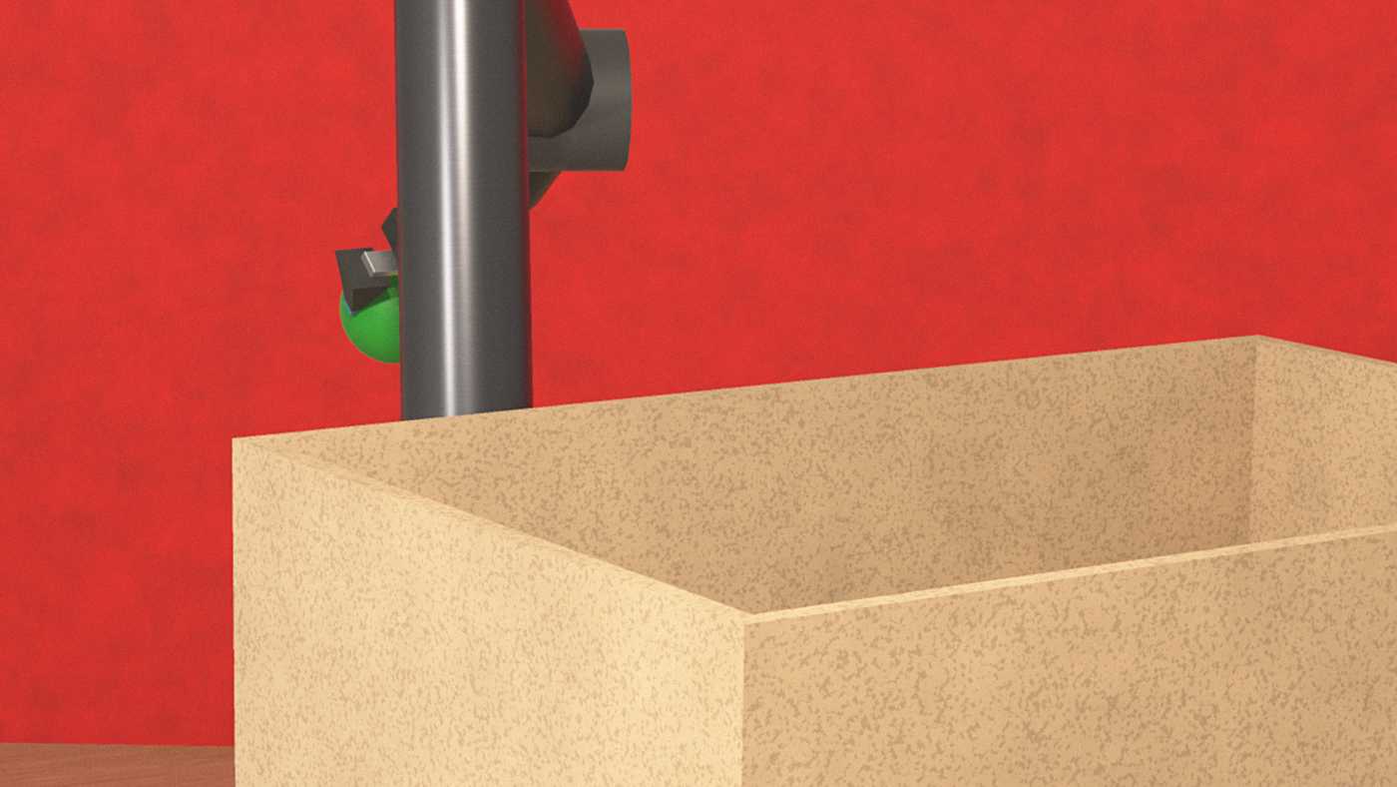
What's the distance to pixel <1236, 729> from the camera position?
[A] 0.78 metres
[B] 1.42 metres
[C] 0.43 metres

[B]

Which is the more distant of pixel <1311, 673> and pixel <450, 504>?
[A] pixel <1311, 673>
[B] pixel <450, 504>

[B]

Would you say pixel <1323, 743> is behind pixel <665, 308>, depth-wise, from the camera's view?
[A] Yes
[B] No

[B]

